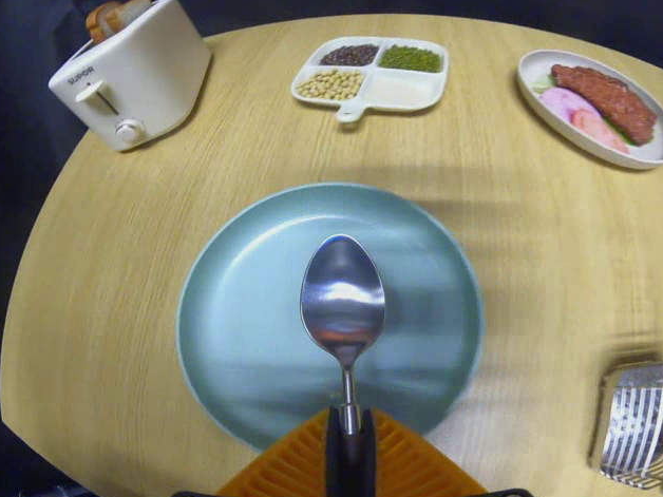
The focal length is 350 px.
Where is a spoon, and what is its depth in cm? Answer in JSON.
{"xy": [340, 287], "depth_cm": 16.3}
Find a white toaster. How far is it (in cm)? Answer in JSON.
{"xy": [129, 81], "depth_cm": 24.5}
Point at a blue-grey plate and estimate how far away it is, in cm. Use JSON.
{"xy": [261, 377], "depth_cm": 23.2}
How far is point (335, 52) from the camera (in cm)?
36.5
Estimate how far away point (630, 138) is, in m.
0.254
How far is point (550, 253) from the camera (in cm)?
24.2
